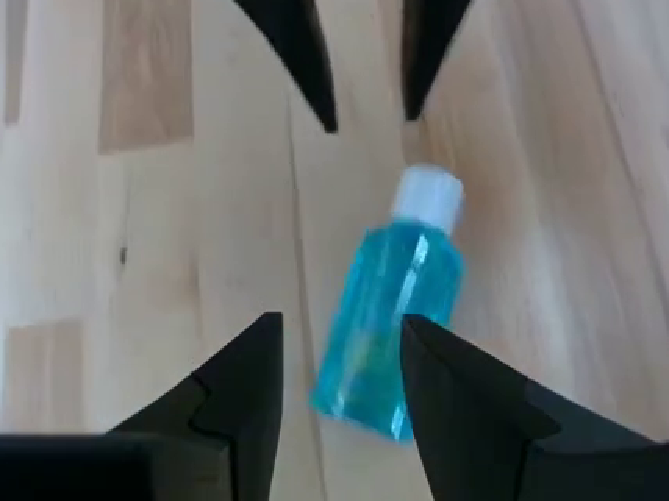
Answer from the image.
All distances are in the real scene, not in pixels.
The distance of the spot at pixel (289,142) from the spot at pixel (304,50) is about seven centimetres.
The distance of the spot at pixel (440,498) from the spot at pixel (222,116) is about eighteen centimetres.
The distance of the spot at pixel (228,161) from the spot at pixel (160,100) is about five centimetres.
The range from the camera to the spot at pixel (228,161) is twenty-one centimetres.
